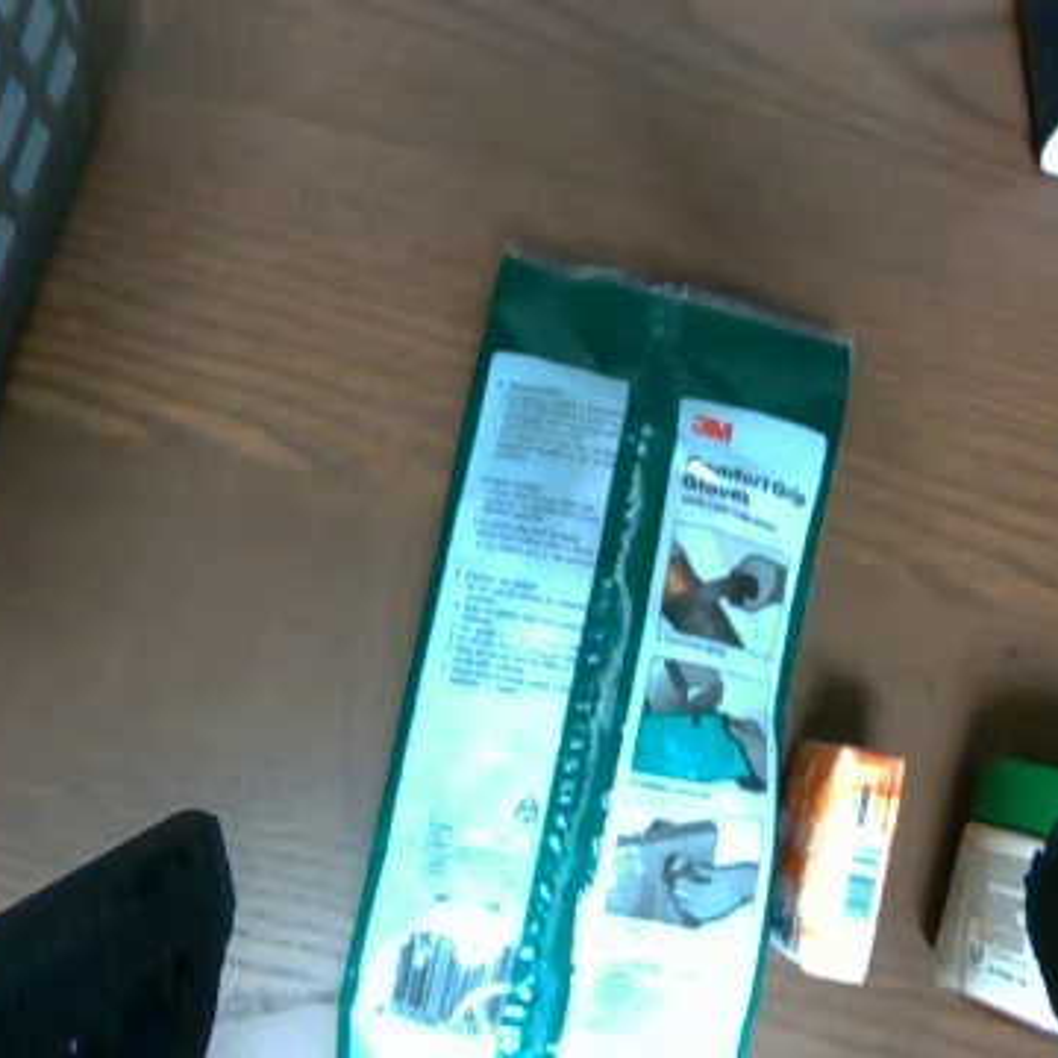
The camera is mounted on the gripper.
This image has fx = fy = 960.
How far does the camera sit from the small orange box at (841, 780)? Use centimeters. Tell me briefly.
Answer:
The small orange box at (841, 780) appears at a camera distance of 32.2 cm.
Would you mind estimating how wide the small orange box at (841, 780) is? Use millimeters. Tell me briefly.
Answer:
Measured across, the small orange box at (841, 780) comes to 35 mm.
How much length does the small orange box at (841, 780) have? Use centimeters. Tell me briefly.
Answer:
The physical length of the small orange box at (841, 780) comes to roughly 7.4 cm.
